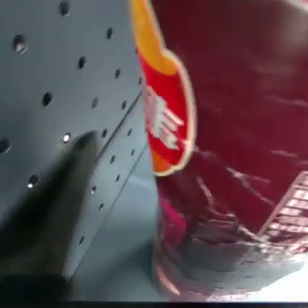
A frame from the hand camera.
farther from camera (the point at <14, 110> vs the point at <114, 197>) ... The point at <114, 197>
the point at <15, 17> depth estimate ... 0.10 m
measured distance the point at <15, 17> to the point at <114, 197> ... 0.12 m
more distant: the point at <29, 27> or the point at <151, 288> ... The point at <151, 288>
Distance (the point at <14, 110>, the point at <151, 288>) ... 0.12 m
